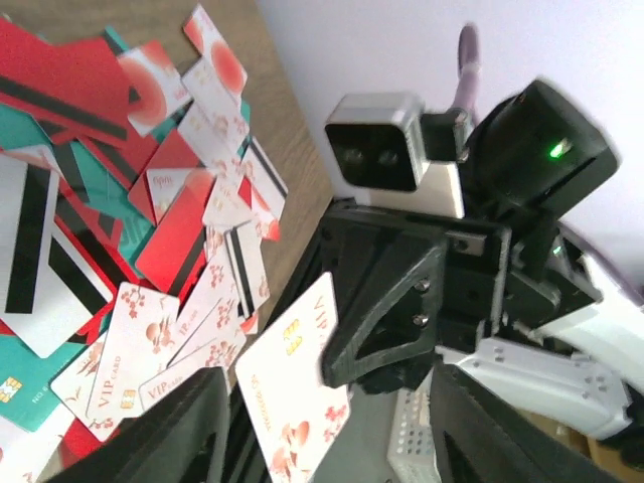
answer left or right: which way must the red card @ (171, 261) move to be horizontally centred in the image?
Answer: right
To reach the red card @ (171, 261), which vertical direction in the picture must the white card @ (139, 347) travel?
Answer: up
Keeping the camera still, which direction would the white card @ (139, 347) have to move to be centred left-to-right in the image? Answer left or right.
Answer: right
